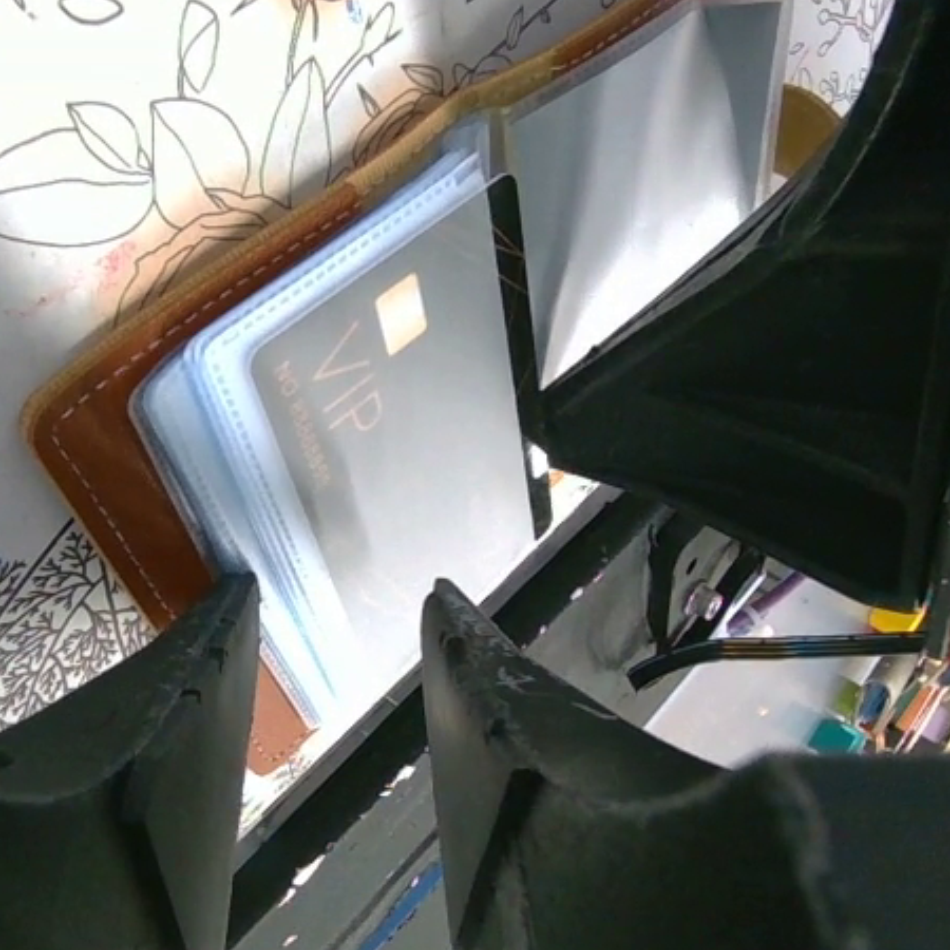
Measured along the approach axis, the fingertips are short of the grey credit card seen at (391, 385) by 1.2 in.
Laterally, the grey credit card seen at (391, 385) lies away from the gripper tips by 0.4 in to the right.
